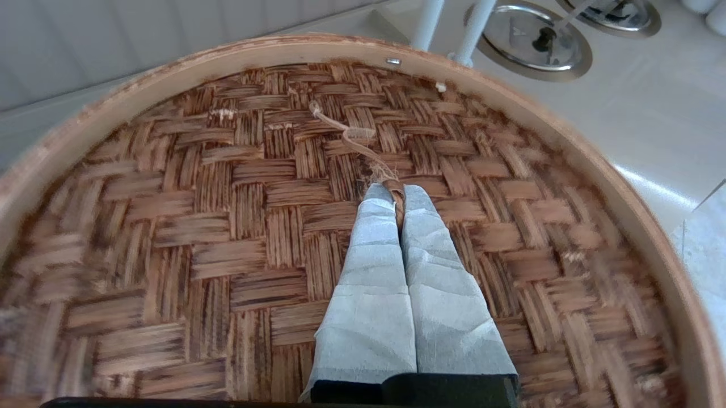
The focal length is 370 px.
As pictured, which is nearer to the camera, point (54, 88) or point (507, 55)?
point (54, 88)

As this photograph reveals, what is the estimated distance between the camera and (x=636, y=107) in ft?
2.461

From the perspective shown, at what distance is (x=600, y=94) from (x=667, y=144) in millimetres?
156

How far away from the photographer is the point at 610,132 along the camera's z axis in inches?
27.69

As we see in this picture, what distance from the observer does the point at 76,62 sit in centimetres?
49.0

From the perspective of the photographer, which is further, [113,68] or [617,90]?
[617,90]

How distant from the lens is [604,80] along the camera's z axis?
0.778 metres

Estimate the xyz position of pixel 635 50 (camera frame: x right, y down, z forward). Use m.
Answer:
(0.629, -0.365, 0.845)

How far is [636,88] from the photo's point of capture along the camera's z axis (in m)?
0.781

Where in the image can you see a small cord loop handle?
(392,185)

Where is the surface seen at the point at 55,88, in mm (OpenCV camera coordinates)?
(-418, -164, 500)

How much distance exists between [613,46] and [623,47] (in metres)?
0.025

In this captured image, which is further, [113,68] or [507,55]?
[507,55]

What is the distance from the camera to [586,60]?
0.813 m

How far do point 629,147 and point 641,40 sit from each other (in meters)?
0.371

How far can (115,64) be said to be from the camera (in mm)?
523

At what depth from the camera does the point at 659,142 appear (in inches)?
27.83

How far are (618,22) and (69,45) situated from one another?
1114mm
